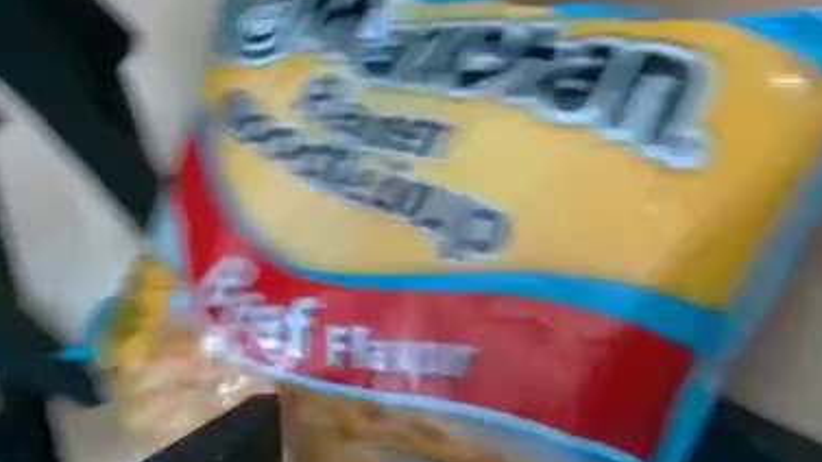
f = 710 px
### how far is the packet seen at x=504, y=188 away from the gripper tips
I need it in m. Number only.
0.039

